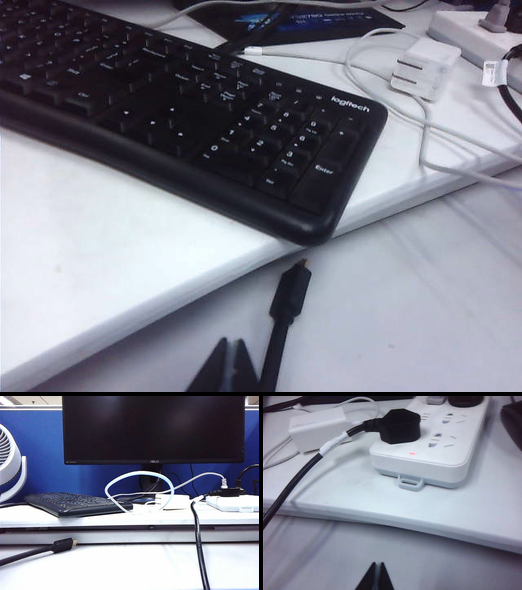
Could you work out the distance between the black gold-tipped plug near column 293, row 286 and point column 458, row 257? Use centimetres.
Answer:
11.7 centimetres
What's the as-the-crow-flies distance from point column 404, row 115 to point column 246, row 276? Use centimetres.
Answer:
19.0 centimetres
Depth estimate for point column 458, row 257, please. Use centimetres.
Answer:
23.7 centimetres
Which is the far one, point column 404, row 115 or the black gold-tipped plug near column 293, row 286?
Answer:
point column 404, row 115
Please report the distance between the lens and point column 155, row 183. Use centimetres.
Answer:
20.1 centimetres
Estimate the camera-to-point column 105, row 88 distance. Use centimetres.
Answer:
23.2 centimetres
